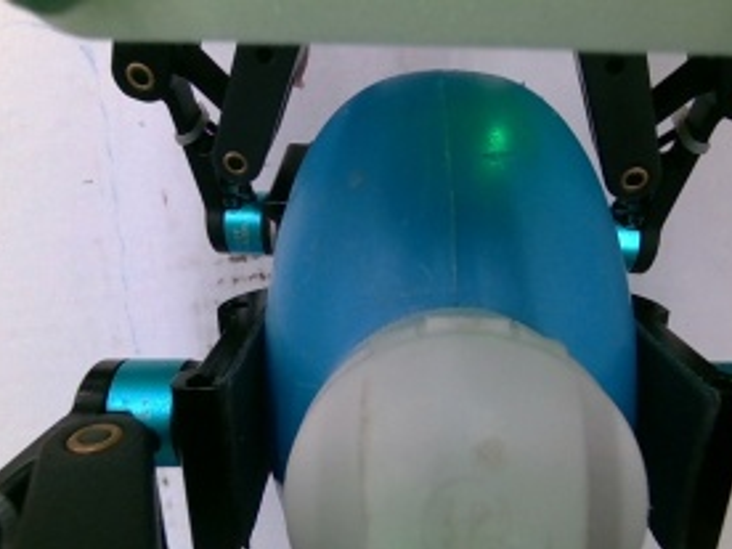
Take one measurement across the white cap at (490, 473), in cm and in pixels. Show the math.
Real size: about 4.1 cm
Edge pixels: (287, 473), (643, 473)
Size in pixels = 643 - 287 = 356 px
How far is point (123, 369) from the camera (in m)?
0.087
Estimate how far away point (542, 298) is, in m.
0.080
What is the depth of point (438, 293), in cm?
7.7
